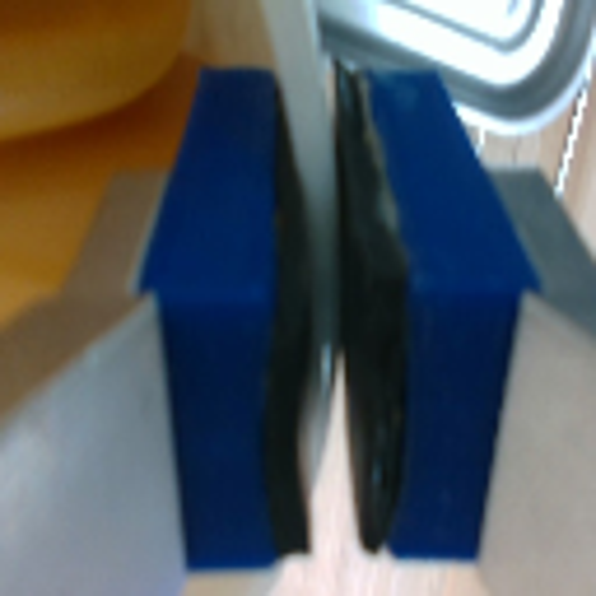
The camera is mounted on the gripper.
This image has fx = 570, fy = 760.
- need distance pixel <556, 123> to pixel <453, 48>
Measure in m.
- Estimated: 0.062 metres.
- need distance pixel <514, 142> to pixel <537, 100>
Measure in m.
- Estimated: 0.020 metres.
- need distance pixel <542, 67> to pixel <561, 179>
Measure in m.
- Estimated: 0.046 metres.
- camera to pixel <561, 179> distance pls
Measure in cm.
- That's 31.3 centimetres.
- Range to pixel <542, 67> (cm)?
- The camera is 31.2 centimetres from pixel <542, 67>.
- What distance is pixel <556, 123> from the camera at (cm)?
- The depth is 31.0 centimetres.
